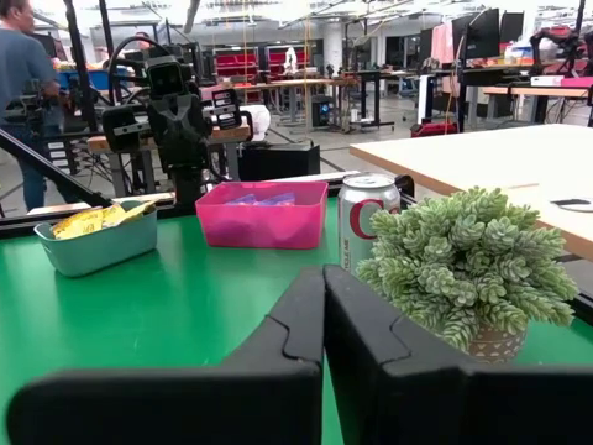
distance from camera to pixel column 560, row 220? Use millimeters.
Its depth is about 584 millimeters.

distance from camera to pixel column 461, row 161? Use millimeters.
Its depth is about 993 millimeters.

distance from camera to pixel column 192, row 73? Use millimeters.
Its depth is about 613 millimeters.

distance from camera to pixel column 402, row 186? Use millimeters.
Its depth is about 793 millimeters.

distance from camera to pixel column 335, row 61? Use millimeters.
Its depth is about 4481 millimeters.

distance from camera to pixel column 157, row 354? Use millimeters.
Its depth is about 376 millimeters.

